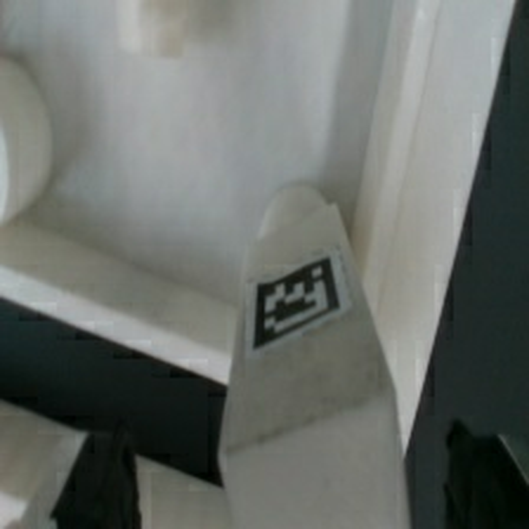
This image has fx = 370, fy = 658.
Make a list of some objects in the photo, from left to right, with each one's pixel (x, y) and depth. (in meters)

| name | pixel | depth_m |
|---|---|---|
| white round object | [24, 121] | 0.136 |
| white tray | [166, 173] | 0.145 |
| white round object | [294, 204] | 0.136 |
| white block with marker | [310, 435] | 0.062 |

